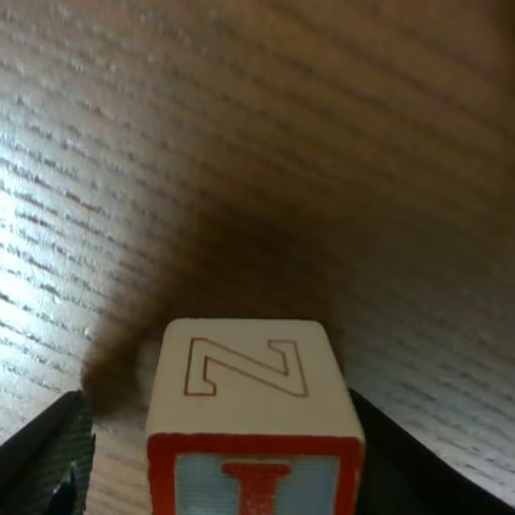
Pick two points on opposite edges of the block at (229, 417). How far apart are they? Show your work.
Physical size ≈ 2.9 cm
Endpoints: (149, 417), (355, 417)
Apparent size = 355 − 149 = 206 px
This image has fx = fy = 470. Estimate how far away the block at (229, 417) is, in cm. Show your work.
Depth = focal length × physical size / apparent size = 470 × 2.9 / 206 = 6.6 cm
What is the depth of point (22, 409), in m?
0.10
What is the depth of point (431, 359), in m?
0.09
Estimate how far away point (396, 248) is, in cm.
8.4
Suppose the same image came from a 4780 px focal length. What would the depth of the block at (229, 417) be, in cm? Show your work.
Depth = focal length × physical size / apparent size = 4780 × 2.9 / 206 = 67.3 cm
